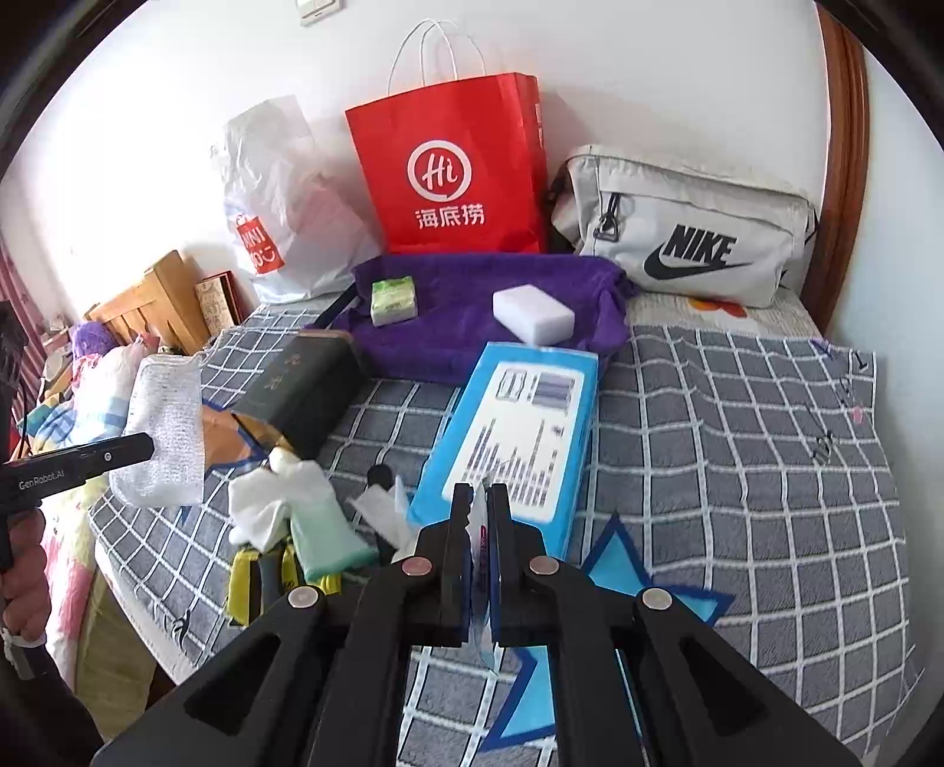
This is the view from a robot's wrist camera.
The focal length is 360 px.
Between the blue tissue pack at (520,437) and the white sponge block at (534,316), the more distant from the lens is the white sponge block.
